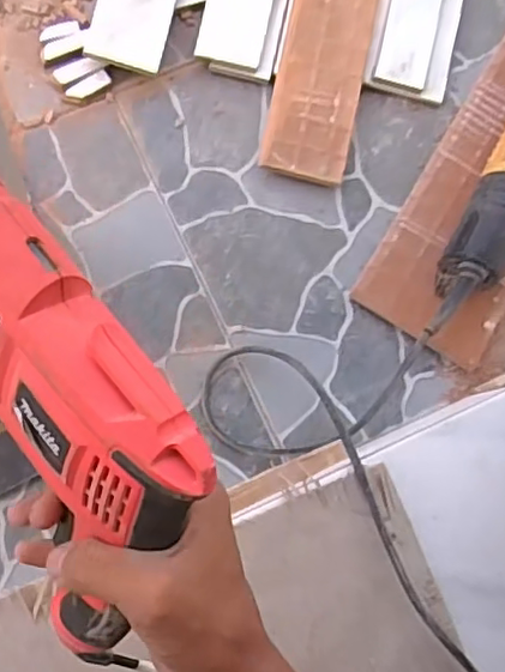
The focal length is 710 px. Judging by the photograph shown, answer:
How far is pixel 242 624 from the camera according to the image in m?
0.297

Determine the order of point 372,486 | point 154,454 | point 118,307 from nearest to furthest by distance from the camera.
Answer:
point 154,454
point 372,486
point 118,307

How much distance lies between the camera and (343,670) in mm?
527

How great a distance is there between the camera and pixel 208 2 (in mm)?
724

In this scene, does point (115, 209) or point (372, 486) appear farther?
point (115, 209)

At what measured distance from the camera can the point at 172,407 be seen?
0.896 feet

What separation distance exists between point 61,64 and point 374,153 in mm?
309

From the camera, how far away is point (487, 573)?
57.4 cm

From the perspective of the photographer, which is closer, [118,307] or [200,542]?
[200,542]

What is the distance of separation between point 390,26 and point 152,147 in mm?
257

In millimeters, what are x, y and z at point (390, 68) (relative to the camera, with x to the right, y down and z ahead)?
(124, -247, 750)

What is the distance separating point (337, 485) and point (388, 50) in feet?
1.416

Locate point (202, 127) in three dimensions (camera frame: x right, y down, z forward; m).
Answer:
(-0.053, -0.193, 0.709)

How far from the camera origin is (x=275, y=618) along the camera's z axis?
531mm

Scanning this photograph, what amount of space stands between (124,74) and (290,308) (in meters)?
0.274

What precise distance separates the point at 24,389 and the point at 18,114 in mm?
473

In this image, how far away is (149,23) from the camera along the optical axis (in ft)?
2.281

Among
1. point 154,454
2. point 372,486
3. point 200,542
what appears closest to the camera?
point 154,454

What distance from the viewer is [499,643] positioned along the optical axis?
56.6 cm

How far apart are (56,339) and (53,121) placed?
461 millimetres

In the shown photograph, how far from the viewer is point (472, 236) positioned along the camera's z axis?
674mm

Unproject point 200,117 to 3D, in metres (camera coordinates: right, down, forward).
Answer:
(-0.054, -0.202, 0.710)
